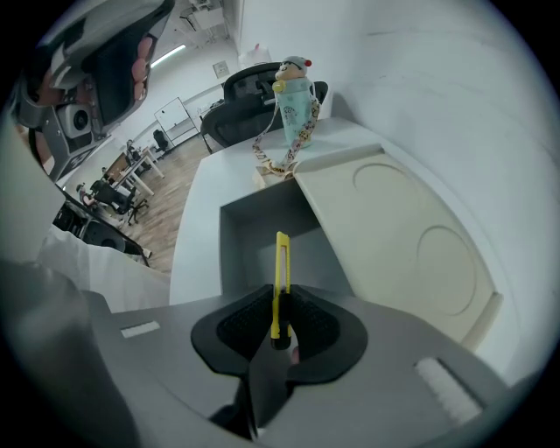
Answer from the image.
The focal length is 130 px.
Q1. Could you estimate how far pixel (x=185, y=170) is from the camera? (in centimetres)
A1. roughly 233 centimetres

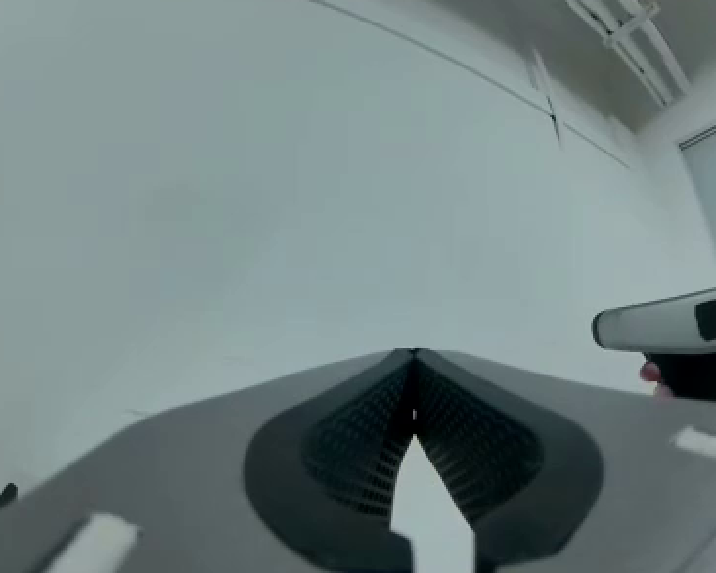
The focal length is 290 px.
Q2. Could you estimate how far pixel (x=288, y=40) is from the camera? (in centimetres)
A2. roughly 61 centimetres

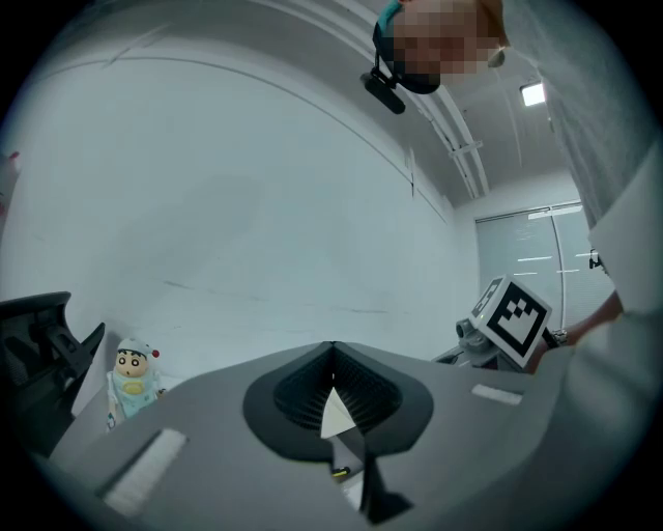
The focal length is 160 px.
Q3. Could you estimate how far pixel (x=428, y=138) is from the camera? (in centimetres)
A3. roughly 156 centimetres

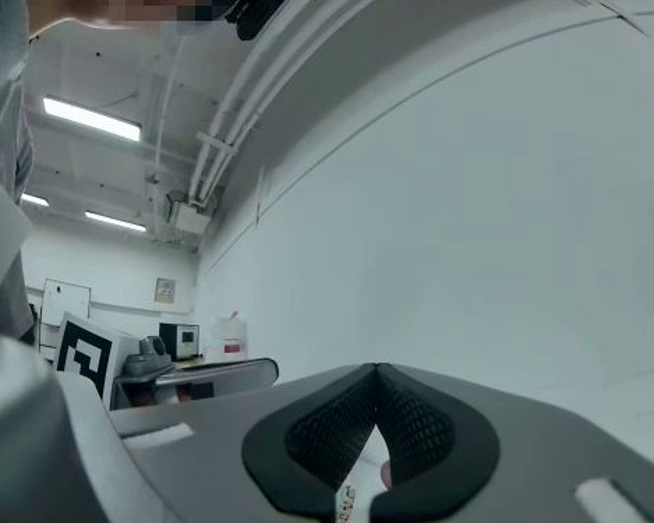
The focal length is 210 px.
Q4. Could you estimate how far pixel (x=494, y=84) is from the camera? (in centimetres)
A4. roughly 44 centimetres

